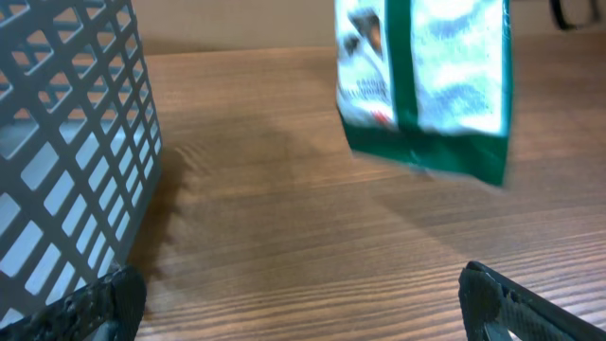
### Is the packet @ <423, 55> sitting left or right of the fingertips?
right

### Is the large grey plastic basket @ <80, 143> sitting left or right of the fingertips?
left

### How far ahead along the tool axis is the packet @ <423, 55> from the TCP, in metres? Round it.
0.14 metres

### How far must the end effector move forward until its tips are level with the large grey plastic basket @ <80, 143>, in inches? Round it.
4 inches

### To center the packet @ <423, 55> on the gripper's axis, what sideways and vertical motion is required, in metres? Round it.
right by 0.08 metres, up by 0.05 metres

